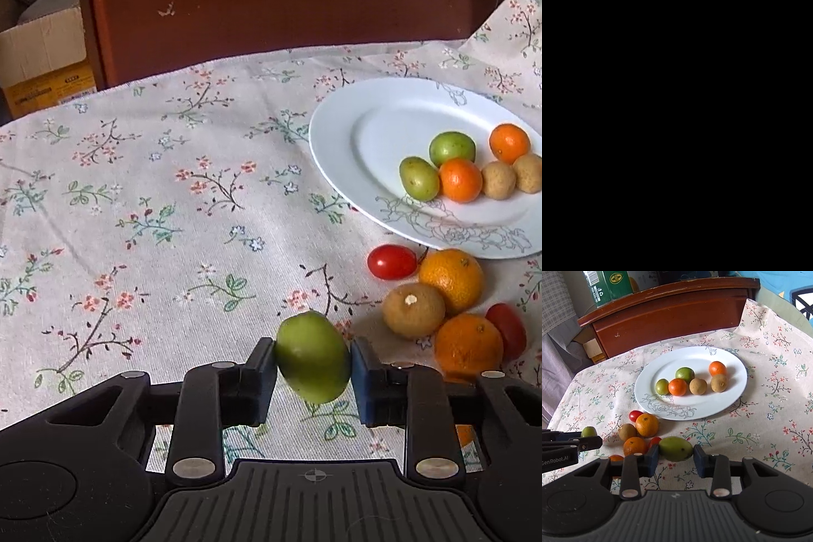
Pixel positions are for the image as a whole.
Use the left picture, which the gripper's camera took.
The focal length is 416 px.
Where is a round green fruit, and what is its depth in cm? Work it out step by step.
Position in the image: (309, 347)
Endpoints: (297, 314), (330, 402)
Size in the image = √((330 − 297)² + (402 − 314)²) = 94 px
True size ≈ 3.5 cm
Distance = focal length × true size ÷ size in the image = 416 × 3.5 ÷ 94 = 15.5 cm
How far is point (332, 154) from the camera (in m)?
0.271
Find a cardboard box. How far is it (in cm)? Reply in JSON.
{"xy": [37, 58], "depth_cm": 36.1}
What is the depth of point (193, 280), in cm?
21.4
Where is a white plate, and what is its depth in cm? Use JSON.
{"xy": [354, 141], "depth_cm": 29.1}
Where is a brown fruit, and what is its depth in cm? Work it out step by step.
Position in the image: (413, 309)
Endpoints: (383, 316), (445, 306)
Size in the image = √((445 − 383)² + (316 − 306)²) = 63 px
True size ≈ 3.0 cm
Distance = focal length × true size ÷ size in the image = 416 × 3.0 ÷ 63 = 19.8 cm
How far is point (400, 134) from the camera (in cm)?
30.7
